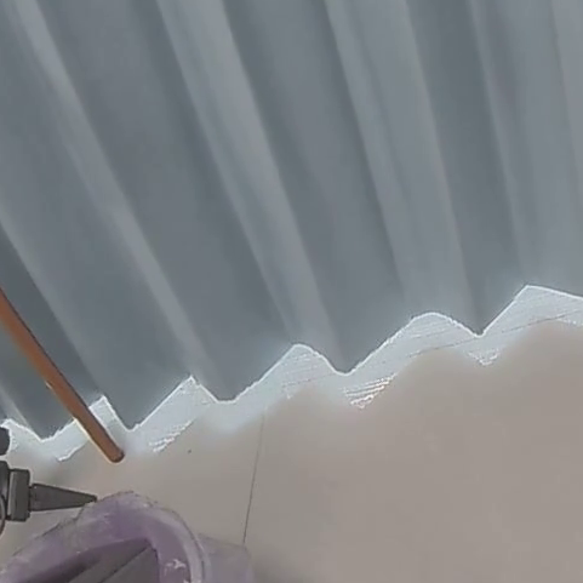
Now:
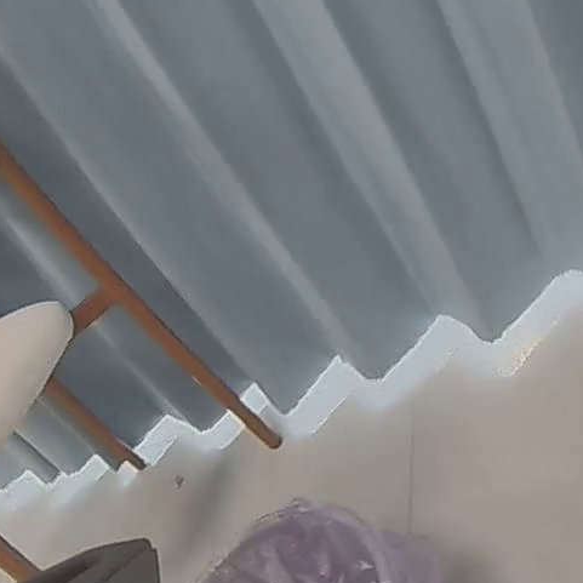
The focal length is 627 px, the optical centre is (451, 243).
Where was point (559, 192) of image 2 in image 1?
[425, 232]
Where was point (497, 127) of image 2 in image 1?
[372, 162]
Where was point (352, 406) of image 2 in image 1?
[199, 427]
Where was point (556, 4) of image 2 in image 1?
[442, 49]
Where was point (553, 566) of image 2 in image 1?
out of view
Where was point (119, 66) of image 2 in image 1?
[14, 46]
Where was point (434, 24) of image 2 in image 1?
[324, 53]
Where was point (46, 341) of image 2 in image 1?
out of view
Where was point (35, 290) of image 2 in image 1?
out of view
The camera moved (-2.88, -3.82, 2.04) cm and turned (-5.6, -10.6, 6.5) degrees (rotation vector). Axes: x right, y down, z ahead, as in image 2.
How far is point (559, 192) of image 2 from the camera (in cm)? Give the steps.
Same point in image 1: (425, 232)
Lens distortion: small
Corrected for the turn = (425, 232) rotated by (5.6, 10.6, -6.5) degrees = (537, 166)
Parallax in y = 166 - 192 = -26 px
Pixels from centre = 166 - 243 = -77 px
Depth = (focal length · move down - pixels from centre · move ahead) / parallax = (627 · (-3.82) - (-77) · 2.04) / (-26) = (-2395.14 - (-157.08)) / (-26) = -2238.06 / (-26) = 86.1 cm
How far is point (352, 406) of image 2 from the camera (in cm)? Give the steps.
Same point in image 1: (199, 427)
Lens distortion: too large to triangulate
Depth by eye ≈ 102.7 cm
